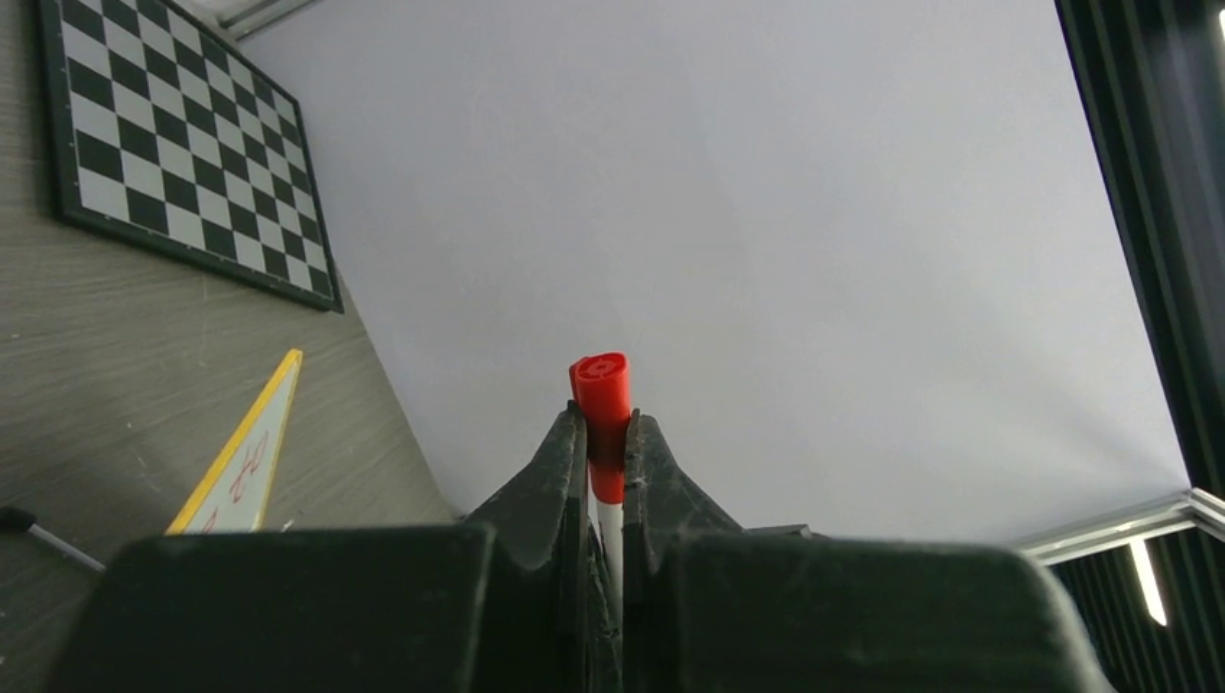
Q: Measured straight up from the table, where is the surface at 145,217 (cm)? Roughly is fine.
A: 2
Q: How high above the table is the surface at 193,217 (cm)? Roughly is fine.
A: 2
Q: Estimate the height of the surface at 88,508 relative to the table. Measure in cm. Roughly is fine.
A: 0
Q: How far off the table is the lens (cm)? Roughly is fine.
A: 43
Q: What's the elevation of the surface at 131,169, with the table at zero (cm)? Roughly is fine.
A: 2
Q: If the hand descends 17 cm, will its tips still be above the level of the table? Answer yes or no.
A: Yes
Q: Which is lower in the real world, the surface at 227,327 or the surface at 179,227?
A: surface at 227,327
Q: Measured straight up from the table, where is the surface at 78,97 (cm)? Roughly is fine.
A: 2
